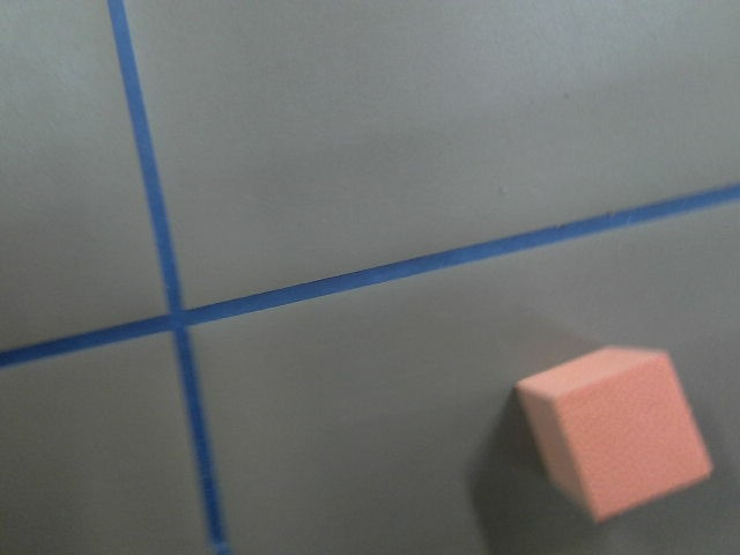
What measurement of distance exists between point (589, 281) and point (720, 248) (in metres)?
0.084

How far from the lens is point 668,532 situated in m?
0.313

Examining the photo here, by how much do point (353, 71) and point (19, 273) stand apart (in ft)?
0.777

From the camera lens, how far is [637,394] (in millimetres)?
257

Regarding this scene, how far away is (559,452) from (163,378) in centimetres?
22.5

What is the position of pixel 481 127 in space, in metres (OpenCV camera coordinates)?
(0.068, -0.094, 0.331)

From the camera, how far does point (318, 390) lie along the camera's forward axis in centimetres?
31.8

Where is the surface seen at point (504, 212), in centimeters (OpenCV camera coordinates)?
(8.1, -4.2, 32.7)

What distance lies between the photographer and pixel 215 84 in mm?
332

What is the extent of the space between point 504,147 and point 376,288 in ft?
0.384

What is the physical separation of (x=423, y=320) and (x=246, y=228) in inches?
4.74

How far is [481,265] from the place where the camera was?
32.4 centimetres

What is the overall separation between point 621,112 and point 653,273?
10.1 centimetres

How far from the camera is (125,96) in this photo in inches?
13.03

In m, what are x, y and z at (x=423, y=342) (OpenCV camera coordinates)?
(0.032, 0.037, 0.321)

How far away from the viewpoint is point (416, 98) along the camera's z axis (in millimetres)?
332

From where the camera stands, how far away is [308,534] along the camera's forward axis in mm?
312

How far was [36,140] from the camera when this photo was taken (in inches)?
12.95
